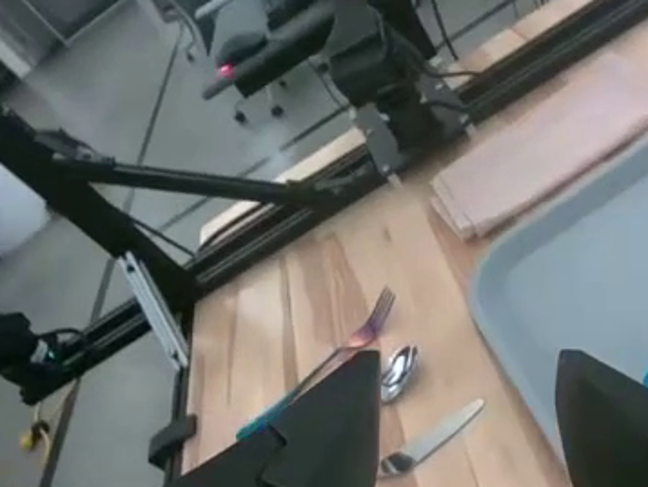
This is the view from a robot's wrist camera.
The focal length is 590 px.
The spot at pixel (58,464) has a depth from the camera of 2.3 m.
From where the picture was taken, the spot at pixel (389,467) is about 0.4 m away.
The distance from the camera to the spot at pixel (472,404) is 0.4 m.
Seen from the camera, of the spot at pixel (187,148) and the spot at pixel (127,48) the further one is the spot at pixel (127,48).
Comparing the spot at pixel (58,4) and the spot at pixel (318,338), the smaller distance from the camera belongs to the spot at pixel (318,338).
